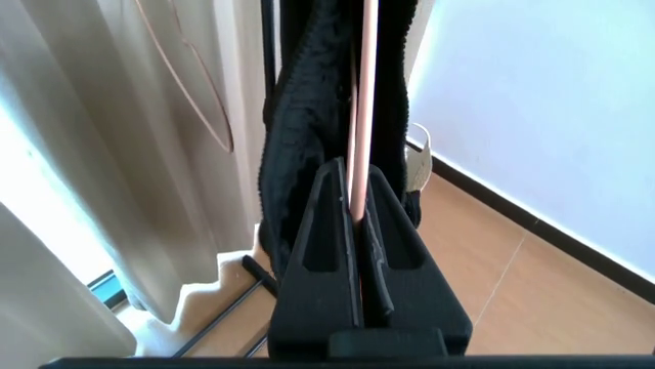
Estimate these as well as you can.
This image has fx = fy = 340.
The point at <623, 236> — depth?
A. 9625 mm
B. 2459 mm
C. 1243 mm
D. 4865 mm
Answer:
C
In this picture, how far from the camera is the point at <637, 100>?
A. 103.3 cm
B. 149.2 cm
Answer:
A
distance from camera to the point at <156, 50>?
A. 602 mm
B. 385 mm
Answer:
A
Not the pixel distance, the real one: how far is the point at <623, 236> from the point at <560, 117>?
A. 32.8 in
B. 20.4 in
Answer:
B
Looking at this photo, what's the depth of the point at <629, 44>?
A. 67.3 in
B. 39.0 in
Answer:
B
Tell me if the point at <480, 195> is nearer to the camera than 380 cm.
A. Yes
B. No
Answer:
A
